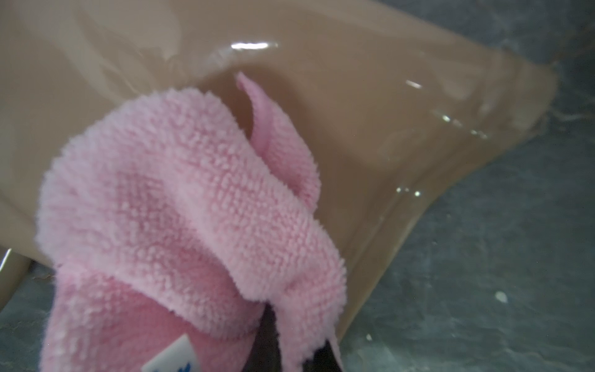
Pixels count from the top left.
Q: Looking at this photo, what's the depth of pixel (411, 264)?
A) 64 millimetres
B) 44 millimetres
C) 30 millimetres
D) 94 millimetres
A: D
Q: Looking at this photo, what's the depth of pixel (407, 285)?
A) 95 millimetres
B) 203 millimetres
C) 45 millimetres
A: A
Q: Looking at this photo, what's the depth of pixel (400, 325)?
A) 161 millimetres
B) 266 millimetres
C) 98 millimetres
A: C
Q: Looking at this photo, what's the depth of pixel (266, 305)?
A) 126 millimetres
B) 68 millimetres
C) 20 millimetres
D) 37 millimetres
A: B
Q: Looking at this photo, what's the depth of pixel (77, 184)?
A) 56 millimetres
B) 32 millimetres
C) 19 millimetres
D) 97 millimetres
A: A
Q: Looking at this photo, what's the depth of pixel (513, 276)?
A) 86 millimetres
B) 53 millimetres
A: A
